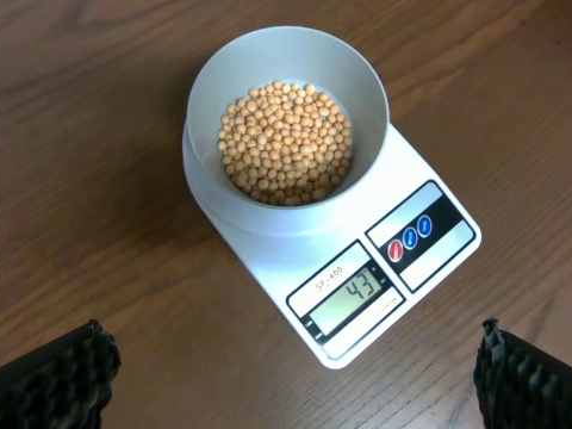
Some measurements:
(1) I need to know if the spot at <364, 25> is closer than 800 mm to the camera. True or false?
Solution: true
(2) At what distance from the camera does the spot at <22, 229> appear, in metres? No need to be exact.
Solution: Maybe 0.30 m.
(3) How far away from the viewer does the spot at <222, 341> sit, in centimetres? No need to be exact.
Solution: It's about 28 cm away.
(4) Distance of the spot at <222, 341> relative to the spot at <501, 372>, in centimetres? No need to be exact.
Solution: My estimate is 22 cm.
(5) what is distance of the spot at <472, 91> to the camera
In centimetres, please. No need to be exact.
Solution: It's 33 cm away.
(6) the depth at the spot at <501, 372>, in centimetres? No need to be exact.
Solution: It's roughly 9 cm from the lens.
